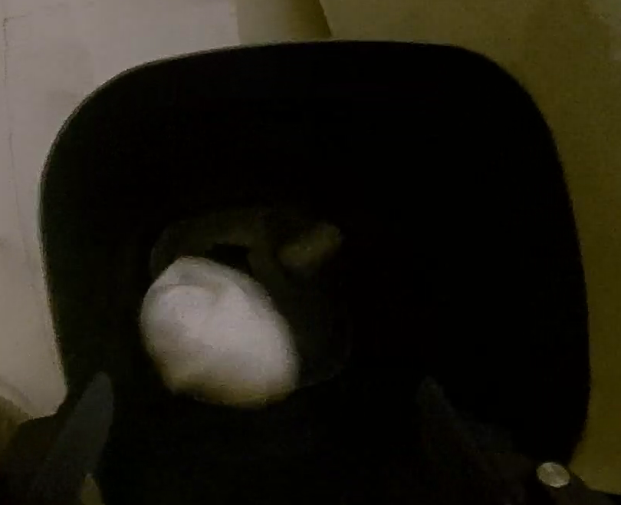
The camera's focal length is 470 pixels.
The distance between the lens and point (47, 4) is 39cm.
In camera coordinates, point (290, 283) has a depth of 41cm.
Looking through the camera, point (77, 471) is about 8cm away.
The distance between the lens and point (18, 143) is 38cm.
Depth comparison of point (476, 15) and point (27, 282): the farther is point (27, 282).
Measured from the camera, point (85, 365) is 15cm away.
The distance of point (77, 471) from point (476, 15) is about 26cm.
